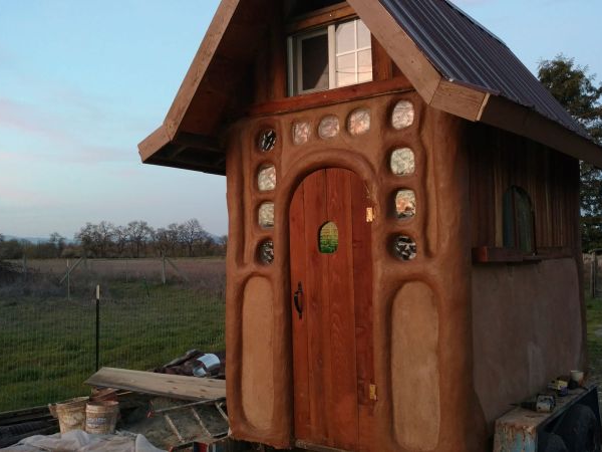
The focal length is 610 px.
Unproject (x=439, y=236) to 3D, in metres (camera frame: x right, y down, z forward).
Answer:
(1.06, 0.08, 4.60)

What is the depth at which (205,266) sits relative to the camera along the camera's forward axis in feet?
84.5

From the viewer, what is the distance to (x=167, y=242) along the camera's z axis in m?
40.5

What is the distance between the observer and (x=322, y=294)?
539 cm

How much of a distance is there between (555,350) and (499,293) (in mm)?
1747

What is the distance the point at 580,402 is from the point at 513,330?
144 cm

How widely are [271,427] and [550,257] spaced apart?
333 centimetres

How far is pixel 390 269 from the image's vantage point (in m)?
4.85

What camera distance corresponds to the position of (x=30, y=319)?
1455cm

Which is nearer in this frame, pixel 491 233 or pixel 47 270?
pixel 491 233

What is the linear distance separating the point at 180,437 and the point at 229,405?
94 centimetres

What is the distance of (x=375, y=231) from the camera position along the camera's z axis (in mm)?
4935

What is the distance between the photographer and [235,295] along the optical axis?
601 centimetres

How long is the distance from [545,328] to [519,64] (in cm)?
395

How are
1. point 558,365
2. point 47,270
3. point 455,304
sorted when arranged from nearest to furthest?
1. point 455,304
2. point 558,365
3. point 47,270

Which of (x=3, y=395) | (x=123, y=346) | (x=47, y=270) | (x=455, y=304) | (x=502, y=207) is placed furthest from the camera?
(x=47, y=270)

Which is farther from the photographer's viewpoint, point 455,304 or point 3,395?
point 3,395

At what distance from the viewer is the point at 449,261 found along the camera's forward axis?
14.9ft

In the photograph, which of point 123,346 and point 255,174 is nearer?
point 255,174

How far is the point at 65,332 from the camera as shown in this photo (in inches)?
527

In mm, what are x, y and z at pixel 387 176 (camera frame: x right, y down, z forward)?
(705, -403, 4916)

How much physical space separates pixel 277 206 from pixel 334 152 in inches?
31.5

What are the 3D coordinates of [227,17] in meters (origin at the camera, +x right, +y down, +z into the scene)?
(-0.65, -1.84, 5.39)
